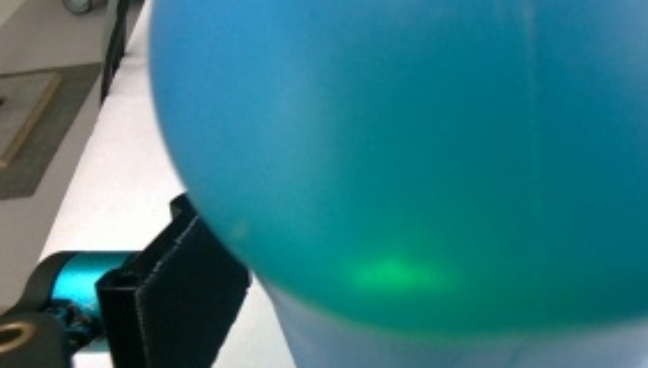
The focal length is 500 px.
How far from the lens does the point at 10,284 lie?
1093mm

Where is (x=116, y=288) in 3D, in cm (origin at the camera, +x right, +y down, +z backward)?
(-2.7, 1.4, -7.0)

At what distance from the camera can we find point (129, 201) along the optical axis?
0.869ft

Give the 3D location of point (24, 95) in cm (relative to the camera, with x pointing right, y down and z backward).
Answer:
(-84.9, -25.4, -153.4)

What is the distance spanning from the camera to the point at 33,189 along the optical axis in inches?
50.69

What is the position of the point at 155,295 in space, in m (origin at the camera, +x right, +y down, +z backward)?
(-0.023, 0.015, -0.073)

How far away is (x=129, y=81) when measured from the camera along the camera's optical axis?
0.346 metres

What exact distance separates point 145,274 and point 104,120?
0.271 m

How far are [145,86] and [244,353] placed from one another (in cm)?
21.0

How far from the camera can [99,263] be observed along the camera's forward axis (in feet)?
0.262

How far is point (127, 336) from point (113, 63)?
32.7 centimetres

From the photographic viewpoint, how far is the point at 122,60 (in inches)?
14.40

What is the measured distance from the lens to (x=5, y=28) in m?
1.920

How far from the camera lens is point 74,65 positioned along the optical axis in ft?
5.487

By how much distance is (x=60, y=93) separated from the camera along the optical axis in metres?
1.568

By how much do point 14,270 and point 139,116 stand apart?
98.0 cm

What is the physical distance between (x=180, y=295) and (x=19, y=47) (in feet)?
6.718
